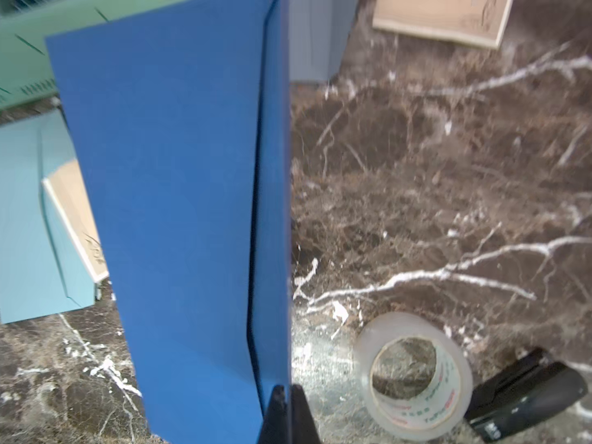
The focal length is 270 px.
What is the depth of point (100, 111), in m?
0.108
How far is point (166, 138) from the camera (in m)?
0.099
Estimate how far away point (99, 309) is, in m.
0.324
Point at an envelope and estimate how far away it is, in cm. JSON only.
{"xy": [45, 284], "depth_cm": 32.6}
